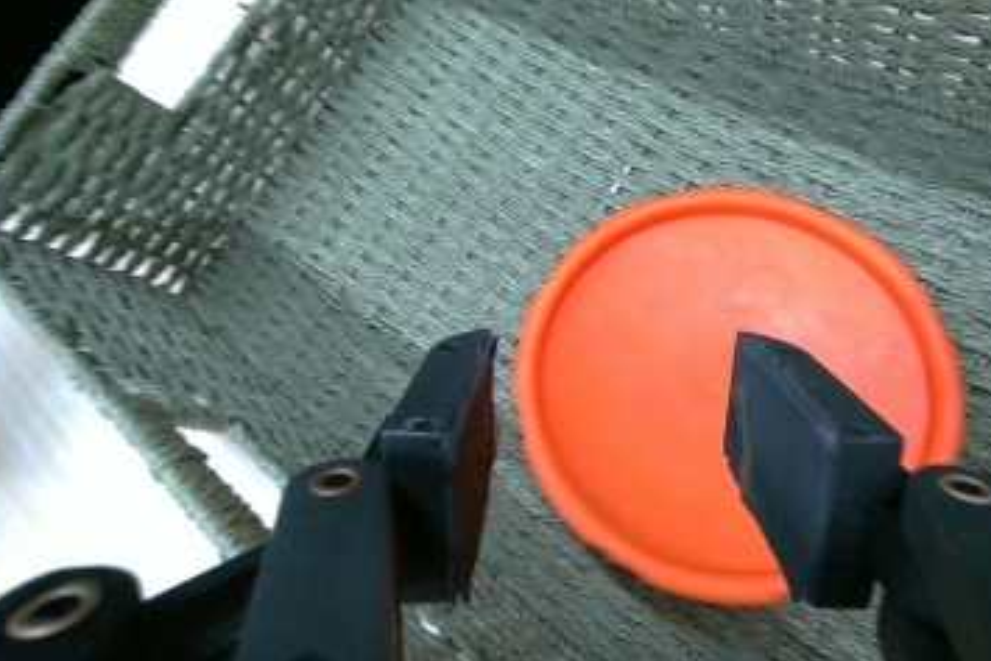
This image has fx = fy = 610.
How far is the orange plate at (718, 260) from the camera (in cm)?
21.4
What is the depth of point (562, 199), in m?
0.283
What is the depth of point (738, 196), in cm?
23.1
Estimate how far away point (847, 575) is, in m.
0.075
